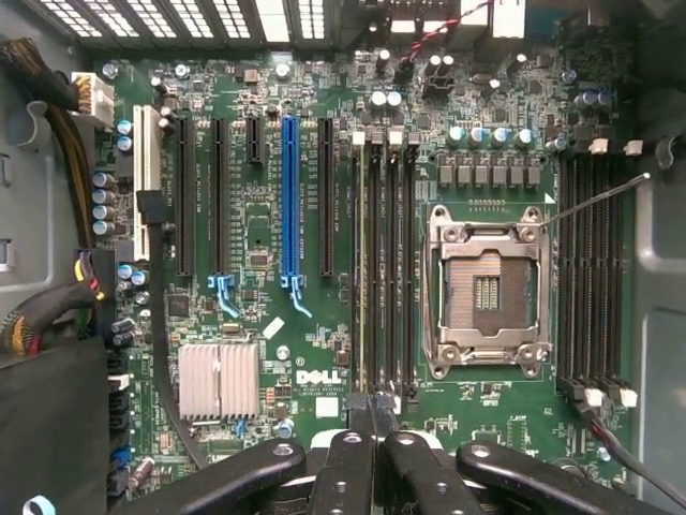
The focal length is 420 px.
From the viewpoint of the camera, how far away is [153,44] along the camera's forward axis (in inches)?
9.49

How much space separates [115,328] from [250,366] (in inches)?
3.12

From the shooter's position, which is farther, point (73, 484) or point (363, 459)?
point (73, 484)

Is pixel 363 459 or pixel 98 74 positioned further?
pixel 98 74

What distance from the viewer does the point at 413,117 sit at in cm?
25.1

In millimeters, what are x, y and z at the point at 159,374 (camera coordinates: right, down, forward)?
(-107, 65, 245)

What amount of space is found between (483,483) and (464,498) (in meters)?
0.018

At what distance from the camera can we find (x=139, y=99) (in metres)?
0.247

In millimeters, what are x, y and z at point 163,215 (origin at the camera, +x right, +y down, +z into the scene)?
(-98, -26, 231)

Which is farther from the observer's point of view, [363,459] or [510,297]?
[510,297]

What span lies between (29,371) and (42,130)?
0.114m

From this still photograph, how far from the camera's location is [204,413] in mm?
242

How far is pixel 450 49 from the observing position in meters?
0.249

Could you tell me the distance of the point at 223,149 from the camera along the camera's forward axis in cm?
23.9

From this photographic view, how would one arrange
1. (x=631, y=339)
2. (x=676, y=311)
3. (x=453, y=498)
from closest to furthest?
(x=453, y=498)
(x=676, y=311)
(x=631, y=339)

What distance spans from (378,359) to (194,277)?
0.120m

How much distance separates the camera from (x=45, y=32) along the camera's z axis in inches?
8.48

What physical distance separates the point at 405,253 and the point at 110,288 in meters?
0.172

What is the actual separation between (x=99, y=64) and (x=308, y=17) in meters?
0.129

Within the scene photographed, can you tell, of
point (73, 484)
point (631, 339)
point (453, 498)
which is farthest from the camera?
point (631, 339)

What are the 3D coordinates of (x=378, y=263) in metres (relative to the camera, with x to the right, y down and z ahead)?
(0.022, 0.000, 0.250)

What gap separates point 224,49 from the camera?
0.811 feet

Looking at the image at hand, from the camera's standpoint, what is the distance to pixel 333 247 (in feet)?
0.823
